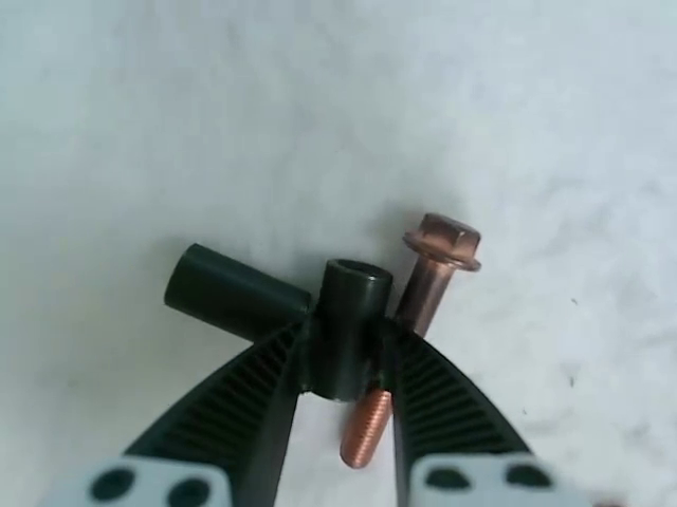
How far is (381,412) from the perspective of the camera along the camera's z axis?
0.415 ft

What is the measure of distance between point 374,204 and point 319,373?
0.152 ft

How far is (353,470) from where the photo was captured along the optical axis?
0.469 feet

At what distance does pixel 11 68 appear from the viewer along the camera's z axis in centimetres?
11.6

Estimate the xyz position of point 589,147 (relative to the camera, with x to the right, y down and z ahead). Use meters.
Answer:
(0.062, -0.027, 0.123)

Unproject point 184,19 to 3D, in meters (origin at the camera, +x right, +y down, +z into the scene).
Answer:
(-0.039, -0.056, 0.114)

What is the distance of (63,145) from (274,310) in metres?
0.067

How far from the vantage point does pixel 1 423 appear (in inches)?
5.39

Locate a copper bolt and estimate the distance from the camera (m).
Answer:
(432, 277), 0.123 m

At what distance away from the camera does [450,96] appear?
0.120 meters

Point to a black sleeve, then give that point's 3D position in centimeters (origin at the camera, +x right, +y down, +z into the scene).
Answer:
[355,287], at (0.2, 0.8, 11.6)

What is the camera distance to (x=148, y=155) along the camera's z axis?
0.121m

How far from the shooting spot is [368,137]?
123mm

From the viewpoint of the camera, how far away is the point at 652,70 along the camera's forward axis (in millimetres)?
118

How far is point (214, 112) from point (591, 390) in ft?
0.422

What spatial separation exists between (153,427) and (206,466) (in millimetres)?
14
